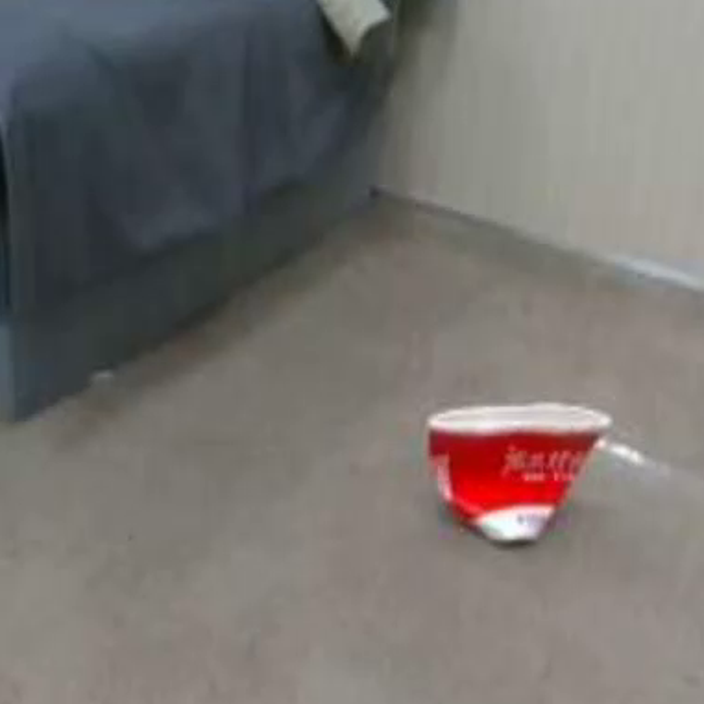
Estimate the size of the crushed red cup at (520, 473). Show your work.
True size ~ 12.6 cm
Opposite edges: (435, 473), (579, 473)
Size in pixels = 579 - 435 = 144 px
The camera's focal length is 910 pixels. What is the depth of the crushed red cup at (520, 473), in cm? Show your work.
Distance from the camera = focal length * true size / size in pixels = 910 * 12.6 / 144 = 79.6 cm
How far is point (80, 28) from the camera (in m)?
0.834
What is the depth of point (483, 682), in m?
0.662
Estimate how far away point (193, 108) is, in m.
0.922
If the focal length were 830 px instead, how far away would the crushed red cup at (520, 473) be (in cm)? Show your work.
Distance from the camera = focal length * true size / size in pixels = 830 * 12.6 / 144 = 72.6 cm
